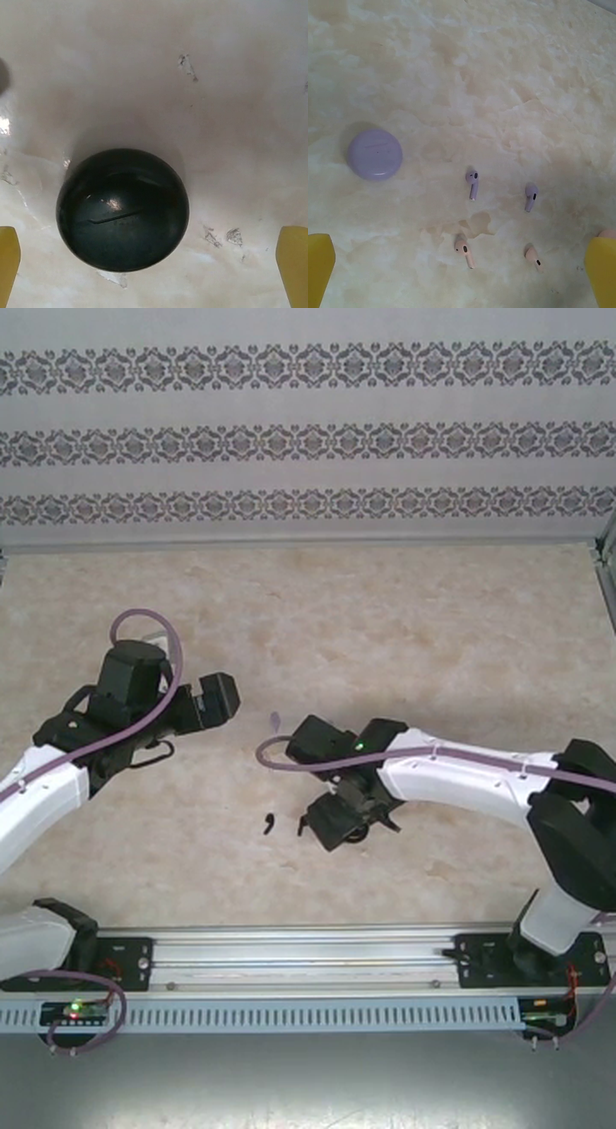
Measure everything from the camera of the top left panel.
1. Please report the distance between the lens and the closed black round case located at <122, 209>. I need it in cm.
10.8
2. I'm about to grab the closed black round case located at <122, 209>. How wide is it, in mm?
48
